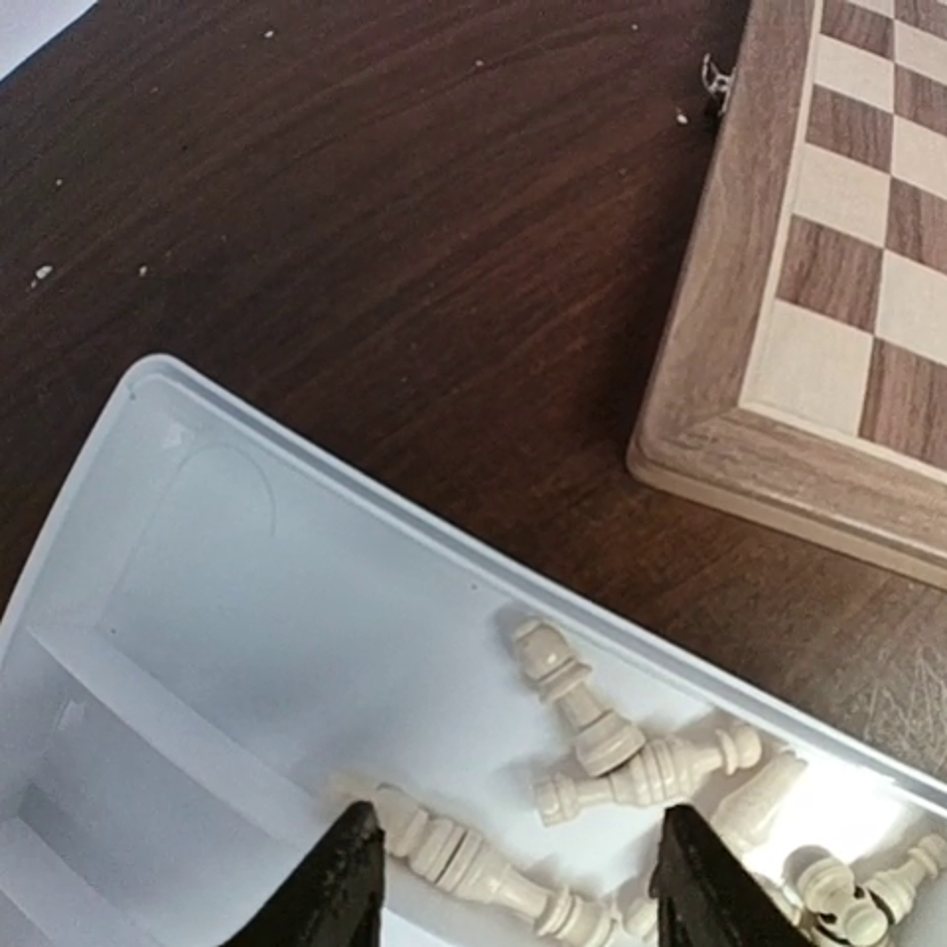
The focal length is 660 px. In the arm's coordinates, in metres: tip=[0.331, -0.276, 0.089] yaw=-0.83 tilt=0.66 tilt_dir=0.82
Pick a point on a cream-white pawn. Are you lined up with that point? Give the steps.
Cream-white pawn: at (604, 740)
Where the gripper would land, going straight down: (539, 761)
Gap right in the picture ≈ 0.017 m
Gap up in the picture ≈ 0.008 m
Picture right, in the arm's axes = (cos(yaw), sin(yaw)) = (cos(-0.83), sin(-0.83)) = (0.675, -0.738)
Picture up, in the arm's axes = (-sin(yaw), cos(yaw)) = (0.738, 0.675)
Move = gap right × picture right + gap up × picture up = 0.017 × (0.675, -0.738) + 0.008 × (0.738, 0.675) = (0.017, -0.007) m
Target = tip + move = (0.331, -0.276) + (0.017, -0.007) = (0.348, -0.283) m
Length of the move = √(0.017² + (-0.007)²) = 0.018 m
Lined up (within 0.02 m)? 0.018 < 0.02, so yes
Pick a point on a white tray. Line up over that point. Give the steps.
White tray: at (241, 622)
Where the gripper would land, going straight down: (539, 761)
Gap right in the picture ≈ -0.084 m
Gap up in the picture ≈ 0.035 m
Picture right, in the arm's axes = (cos(yaw), sin(yaw)) = (cos(-0.83), sin(-0.83)) = (0.675, -0.738)
Picture up, in the arm's axes = (-sin(yaw), cos(yaw)) = (0.738, 0.675)
Move = gap right × picture right + gap up × picture up = -0.084 × (0.675, -0.738) + 0.035 × (0.738, 0.675) = (-0.031, 0.086) m
Target = tip + move = (0.331, -0.276) + (-0.031, 0.086) = (0.300, -0.190) m
Length of the move = √((-0.031)² + 0.086²) = 0.091 m
Lined up already (within 0.02 m)? 0.091 ≥ 0.02, so no
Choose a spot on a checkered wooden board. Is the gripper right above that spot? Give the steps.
Checkered wooden board: at (928, 340)
Where the gripper would land, going straight down: (539, 761)
Gap right in the picture ≈ 0.111 m
Gap up in the picture ≈ 0.110 m
Picture right, in the arm's axes = (cos(yaw), sin(yaw)) = (cos(-0.83), sin(-0.83)) = (0.675, -0.738)
Picture up, in the arm's axes = (-sin(yaw), cos(yaw)) = (0.738, 0.675)
Move = gap right × picture right + gap up × picture up = 0.111 × (0.675, -0.738) + 0.110 × (0.738, 0.675) = (0.156, -0.008) m
Target = tip + move = (0.331, -0.276) + (0.156, -0.008) = (0.487, -0.284) m
Length of the move = √(0.156² + (-0.008)²) = 0.156 m
Lined up (within 0.02 m)? 0.156 ≥ 0.02, so no
